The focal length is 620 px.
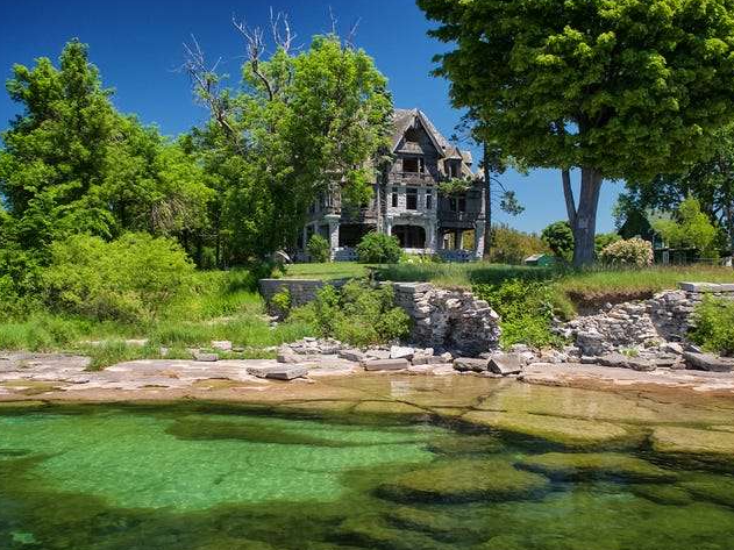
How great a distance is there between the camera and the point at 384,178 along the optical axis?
48190mm

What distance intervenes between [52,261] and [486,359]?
15.1m

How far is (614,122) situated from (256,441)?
14594 millimetres

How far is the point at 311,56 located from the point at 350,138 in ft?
13.5

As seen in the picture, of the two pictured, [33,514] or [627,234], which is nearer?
[33,514]

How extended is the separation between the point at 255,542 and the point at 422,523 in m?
1.54

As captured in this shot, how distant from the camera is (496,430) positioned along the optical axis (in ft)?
30.3

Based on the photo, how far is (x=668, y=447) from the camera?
831cm

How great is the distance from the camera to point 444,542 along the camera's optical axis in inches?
212

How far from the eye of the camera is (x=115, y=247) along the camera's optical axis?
20.9m

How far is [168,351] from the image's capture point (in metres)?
16.4

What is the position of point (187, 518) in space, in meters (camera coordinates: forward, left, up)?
(6.01, 1.72, -2.34)

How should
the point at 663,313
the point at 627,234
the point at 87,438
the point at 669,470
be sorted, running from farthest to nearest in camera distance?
the point at 627,234
the point at 663,313
the point at 87,438
the point at 669,470

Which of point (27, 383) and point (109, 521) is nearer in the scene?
point (109, 521)

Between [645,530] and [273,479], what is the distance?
3894 millimetres

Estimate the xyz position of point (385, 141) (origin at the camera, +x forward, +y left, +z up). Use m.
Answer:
(31.24, -0.94, 6.74)

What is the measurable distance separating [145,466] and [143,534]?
203 cm

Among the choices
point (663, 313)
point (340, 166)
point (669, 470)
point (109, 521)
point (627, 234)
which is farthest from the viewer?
point (627, 234)

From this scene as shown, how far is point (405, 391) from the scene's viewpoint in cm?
1249

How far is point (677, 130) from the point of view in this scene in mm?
18177

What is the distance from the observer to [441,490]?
6.70m

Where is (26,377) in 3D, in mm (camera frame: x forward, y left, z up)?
(13201, 7185, -2158)

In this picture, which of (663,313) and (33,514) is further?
(663,313)
